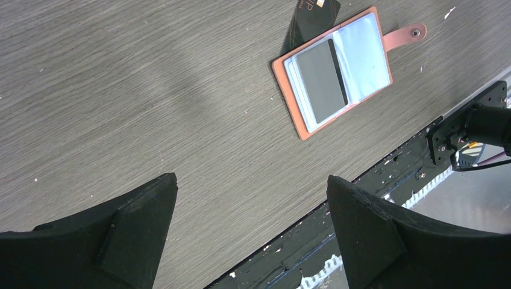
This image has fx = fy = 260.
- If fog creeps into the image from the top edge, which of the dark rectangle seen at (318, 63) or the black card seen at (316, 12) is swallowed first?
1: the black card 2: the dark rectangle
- 1: the black card
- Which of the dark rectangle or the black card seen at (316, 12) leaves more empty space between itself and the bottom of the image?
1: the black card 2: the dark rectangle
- 1: the black card
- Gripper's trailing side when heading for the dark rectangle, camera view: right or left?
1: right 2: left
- 2: left
